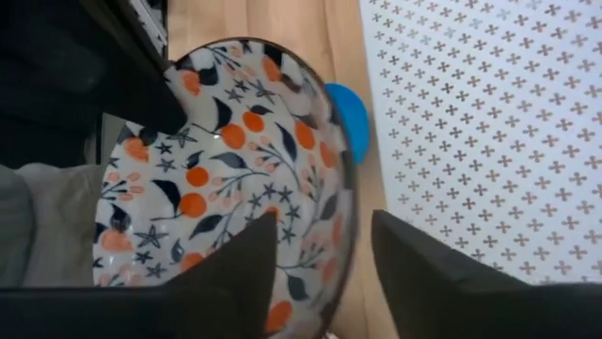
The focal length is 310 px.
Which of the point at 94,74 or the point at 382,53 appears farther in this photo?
the point at 382,53

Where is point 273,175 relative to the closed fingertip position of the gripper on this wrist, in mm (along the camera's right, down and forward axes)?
(-22, -17, 27)

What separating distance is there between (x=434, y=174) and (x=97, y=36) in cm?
19.9

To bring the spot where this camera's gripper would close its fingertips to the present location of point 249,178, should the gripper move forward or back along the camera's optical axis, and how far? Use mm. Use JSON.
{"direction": "forward", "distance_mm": 34}

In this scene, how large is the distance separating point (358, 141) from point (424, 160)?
0.148 m

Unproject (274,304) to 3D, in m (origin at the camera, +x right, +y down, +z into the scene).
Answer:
(-0.009, 0.048, 0.111)

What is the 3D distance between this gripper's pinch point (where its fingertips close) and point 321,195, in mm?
12

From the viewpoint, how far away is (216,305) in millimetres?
47

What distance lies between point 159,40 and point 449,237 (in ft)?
2.075

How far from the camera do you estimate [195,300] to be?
39 millimetres

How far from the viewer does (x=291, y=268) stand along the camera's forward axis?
116mm

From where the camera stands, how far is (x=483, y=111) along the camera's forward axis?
199 millimetres

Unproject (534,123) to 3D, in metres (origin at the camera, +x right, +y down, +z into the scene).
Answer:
(0.145, -0.029, 0.184)

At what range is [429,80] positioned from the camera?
0.714 ft

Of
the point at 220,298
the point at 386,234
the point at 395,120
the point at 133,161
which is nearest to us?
the point at 220,298

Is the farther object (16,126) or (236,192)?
(16,126)

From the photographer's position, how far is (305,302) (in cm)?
10.2

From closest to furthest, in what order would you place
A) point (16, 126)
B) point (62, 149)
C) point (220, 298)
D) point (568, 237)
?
point (220, 298) → point (568, 237) → point (16, 126) → point (62, 149)

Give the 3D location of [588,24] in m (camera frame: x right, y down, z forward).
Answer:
(0.170, -0.087, 0.178)

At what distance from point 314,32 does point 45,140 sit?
2.331 m

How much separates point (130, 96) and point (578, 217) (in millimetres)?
235

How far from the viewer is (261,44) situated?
10.3 cm

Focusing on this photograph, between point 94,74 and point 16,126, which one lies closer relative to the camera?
point 94,74

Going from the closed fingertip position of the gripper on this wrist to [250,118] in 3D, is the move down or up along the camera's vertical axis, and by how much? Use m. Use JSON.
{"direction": "up", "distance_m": 0.042}

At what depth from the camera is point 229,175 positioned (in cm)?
14.6

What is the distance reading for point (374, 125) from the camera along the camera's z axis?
0.372 m

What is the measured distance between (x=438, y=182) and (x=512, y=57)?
9.2 centimetres
